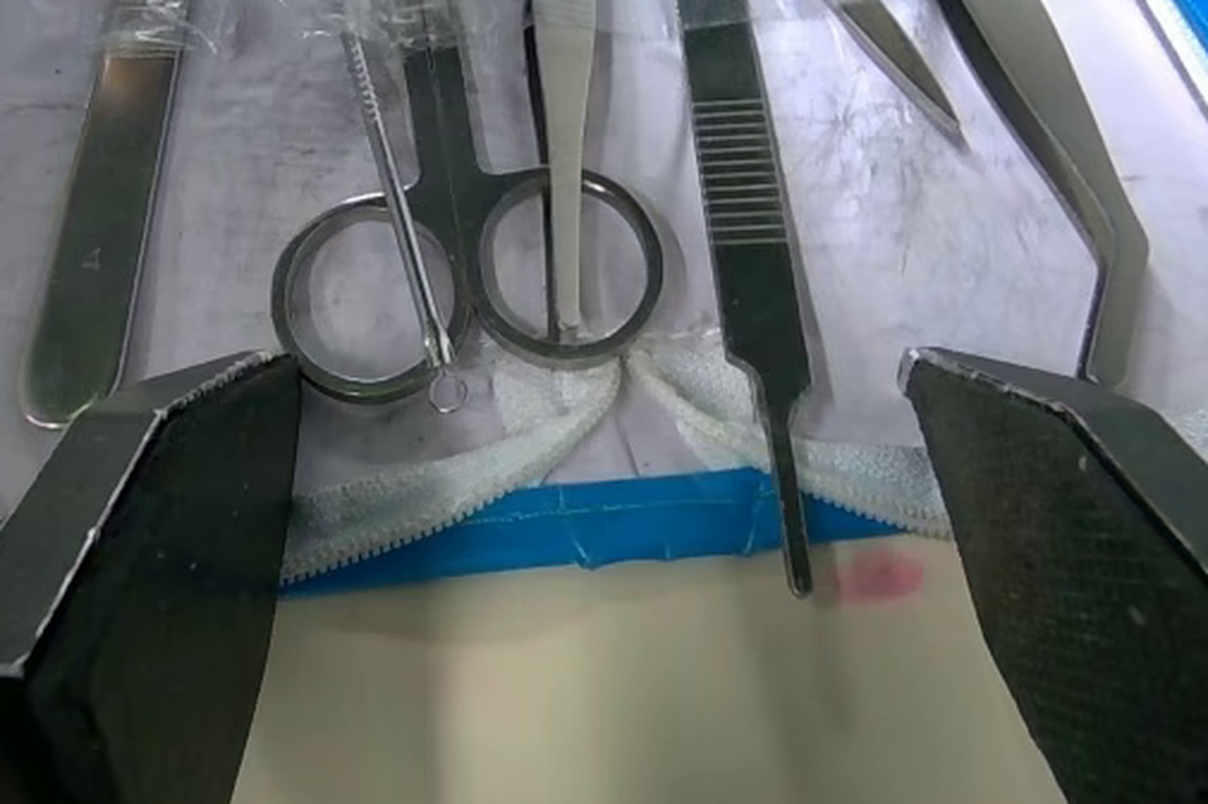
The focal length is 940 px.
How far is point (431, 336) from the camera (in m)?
0.107
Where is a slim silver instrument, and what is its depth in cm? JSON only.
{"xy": [75, 362], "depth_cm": 10.3}
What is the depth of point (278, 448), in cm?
9.6
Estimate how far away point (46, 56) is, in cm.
12.5
